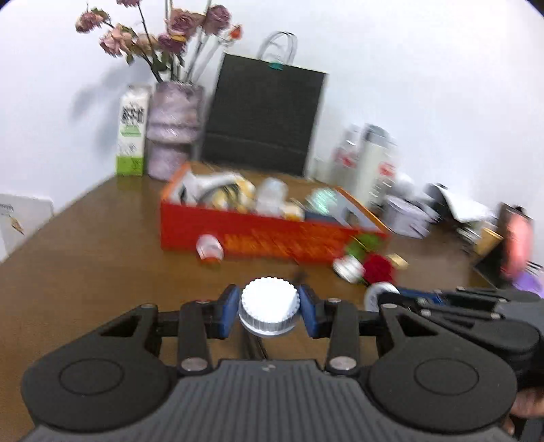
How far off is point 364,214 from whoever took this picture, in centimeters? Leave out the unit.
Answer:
42.0
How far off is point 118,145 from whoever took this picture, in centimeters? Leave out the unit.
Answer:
51.7
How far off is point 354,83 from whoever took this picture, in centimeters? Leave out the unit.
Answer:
59.8
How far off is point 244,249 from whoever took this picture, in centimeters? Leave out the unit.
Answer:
32.2
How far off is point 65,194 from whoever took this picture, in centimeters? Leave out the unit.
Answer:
64.1
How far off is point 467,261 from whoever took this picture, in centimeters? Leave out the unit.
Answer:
49.7
